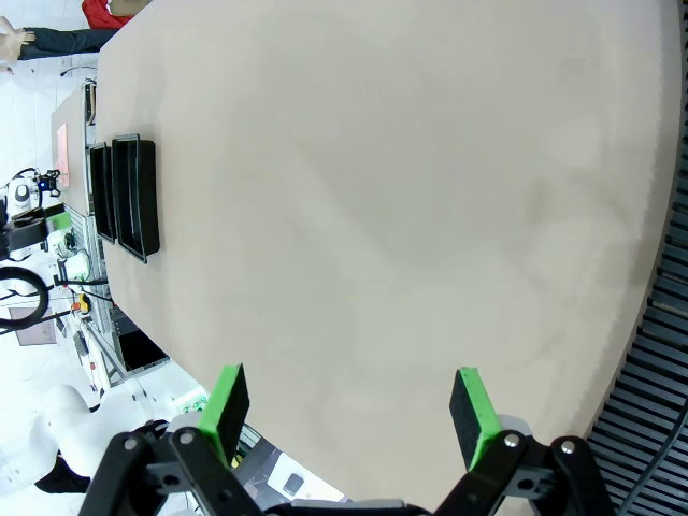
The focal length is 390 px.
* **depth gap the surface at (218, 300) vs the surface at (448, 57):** 240 mm.
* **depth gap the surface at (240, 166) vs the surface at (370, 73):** 117 mm.
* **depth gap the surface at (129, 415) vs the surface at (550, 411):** 498 mm.
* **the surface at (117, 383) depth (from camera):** 1841 mm.
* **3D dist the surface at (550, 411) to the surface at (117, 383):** 2224 mm.
